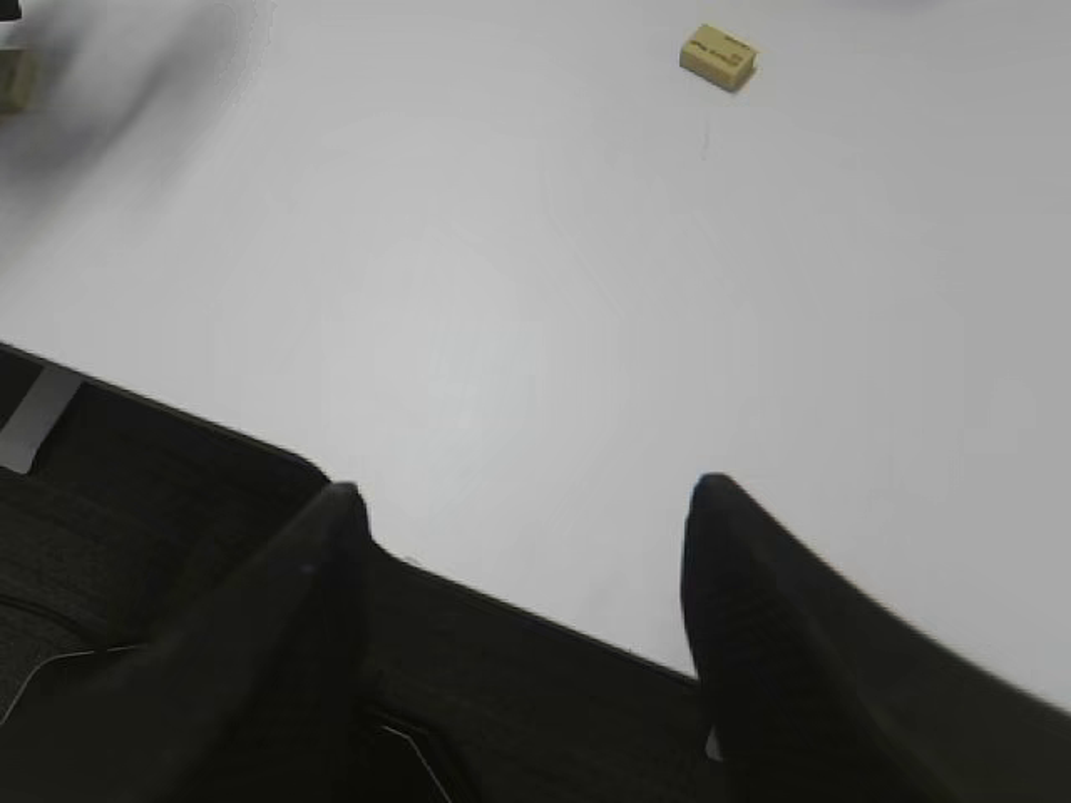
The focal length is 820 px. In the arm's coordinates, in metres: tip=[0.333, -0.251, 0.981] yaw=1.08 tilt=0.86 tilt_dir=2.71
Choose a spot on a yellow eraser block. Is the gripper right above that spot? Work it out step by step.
Yellow eraser block: pixel (712, 54)
Where the gripper would land: (572, 719)
Error right in the image ≈ 0.081 m
Error up in the image ≈ 0.275 m
Image right, in the arm's axes = (cos(yaw), sin(yaw)) = (cos(1.08), sin(1.08)) = (0.471, 0.882)
Image up, in the arm's axes = (-sin(yaw), cos(yaw)) = (-0.882, 0.471)
Move = error right * image right + error up * image up = 0.081 * (0.471, 0.882) + 0.275 * (-0.882, 0.471) = (-0.204, 0.201) m
New position = tip + move = (0.333, -0.251) + (-0.204, 0.201) = (0.129, -0.050) m
Distance to move = sqrt((-0.204)^2 + 0.201^2) = 0.286 m
Lined up (within 0.02 m)? 0.286 >= 0.02, so no
